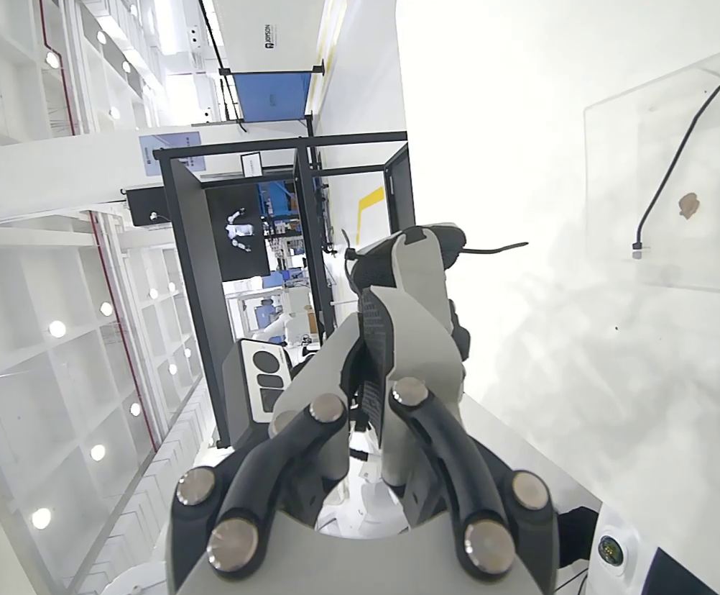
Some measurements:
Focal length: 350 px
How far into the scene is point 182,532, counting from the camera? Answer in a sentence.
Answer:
In camera coordinates, point 182,532 has a depth of 0.064 metres.
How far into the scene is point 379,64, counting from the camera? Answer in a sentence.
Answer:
In camera coordinates, point 379,64 has a depth of 2.292 metres.
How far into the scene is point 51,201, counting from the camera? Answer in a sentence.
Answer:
In camera coordinates, point 51,201 has a depth of 3.064 metres.
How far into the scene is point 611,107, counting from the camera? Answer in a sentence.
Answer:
In camera coordinates, point 611,107 has a depth of 0.219 metres.
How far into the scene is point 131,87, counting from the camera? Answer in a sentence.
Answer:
In camera coordinates, point 131,87 has a depth of 4.602 metres.
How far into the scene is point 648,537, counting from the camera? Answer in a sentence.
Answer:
In camera coordinates, point 648,537 has a depth of 0.237 metres.
